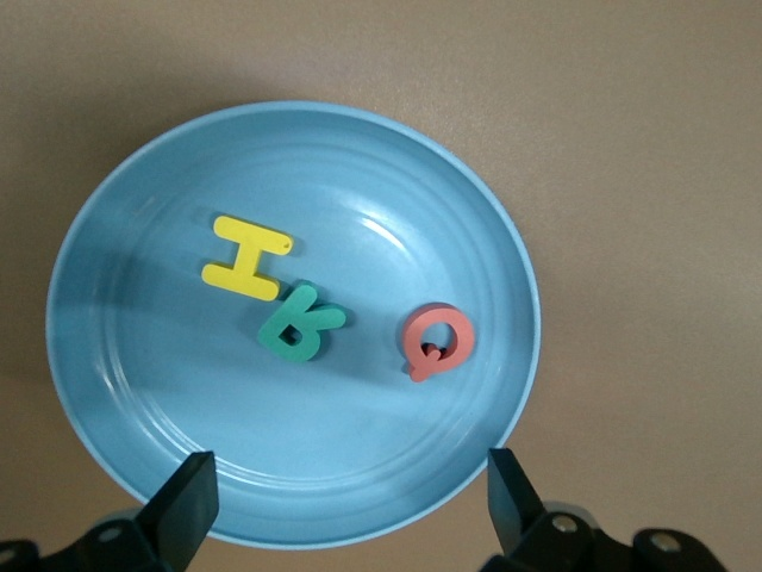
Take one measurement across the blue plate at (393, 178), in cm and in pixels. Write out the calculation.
Real size ≈ 19.4 cm
Opposite edges: (77, 216), (509, 432)
Size in the image = √((509 − 77)² + (432 − 216)²) = 483 px
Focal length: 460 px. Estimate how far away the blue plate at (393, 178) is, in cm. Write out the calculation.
Depth = focal length × real size / size in the image = 460 × 19.4 / 483 = 18.5 cm
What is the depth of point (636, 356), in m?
0.24
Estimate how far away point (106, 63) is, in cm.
17.0
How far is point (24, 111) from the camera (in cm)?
17.2
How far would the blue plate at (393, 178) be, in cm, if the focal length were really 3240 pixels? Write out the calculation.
Depth = focal length × real size / size in the image = 3240 × 19.4 / 483 = 130.1 cm
